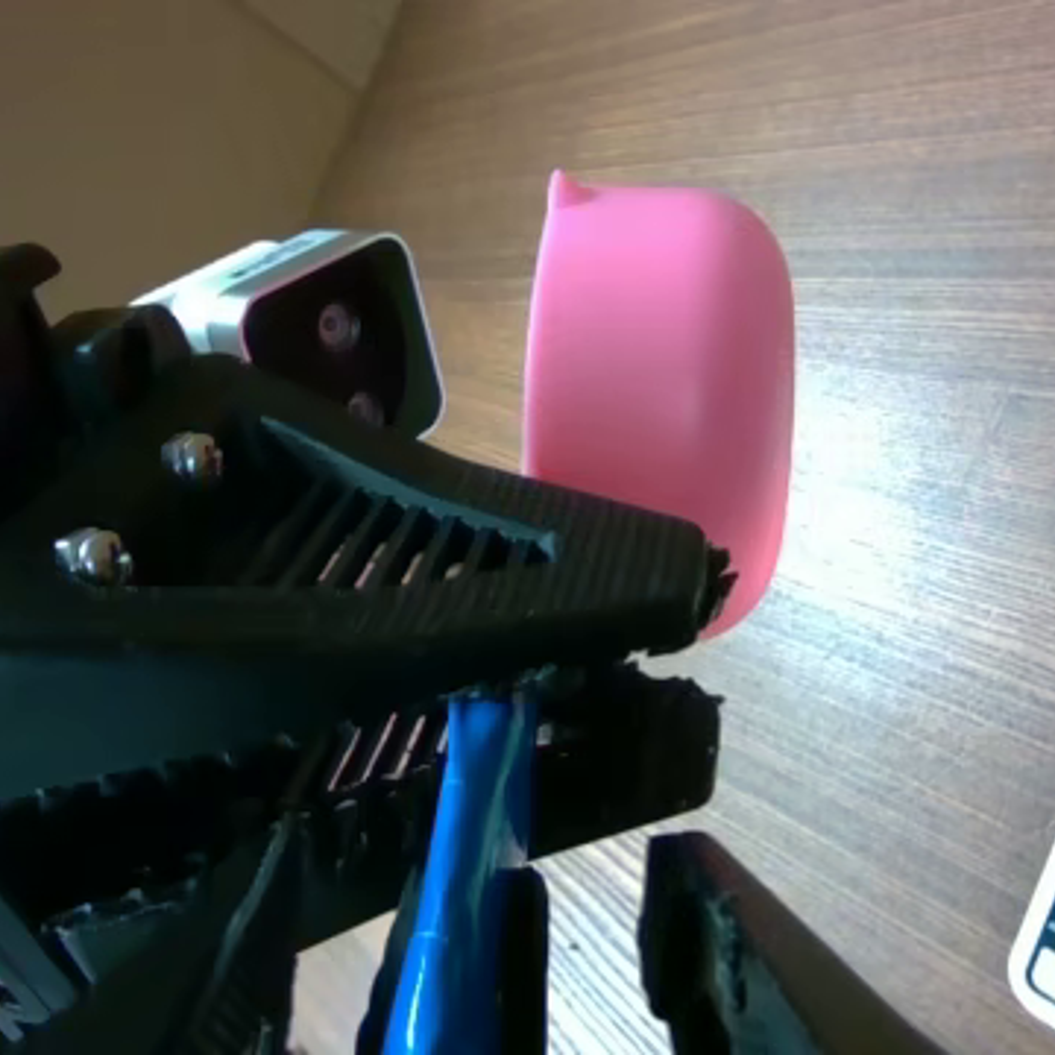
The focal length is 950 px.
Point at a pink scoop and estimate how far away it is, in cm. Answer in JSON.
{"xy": [660, 317], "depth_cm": 11.4}
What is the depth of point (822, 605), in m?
0.388
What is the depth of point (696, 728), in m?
0.111
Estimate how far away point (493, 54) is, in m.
0.695
